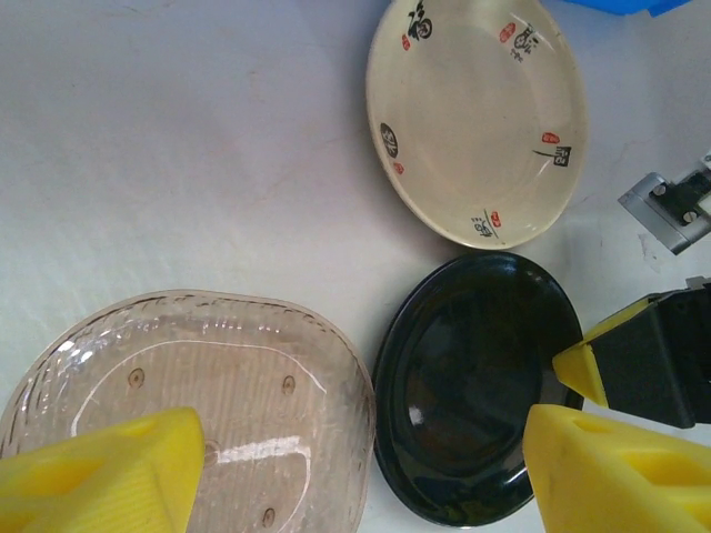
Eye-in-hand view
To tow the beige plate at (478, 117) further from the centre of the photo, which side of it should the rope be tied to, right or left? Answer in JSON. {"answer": "right"}
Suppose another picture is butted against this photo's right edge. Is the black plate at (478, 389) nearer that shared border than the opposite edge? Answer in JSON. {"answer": "yes"}
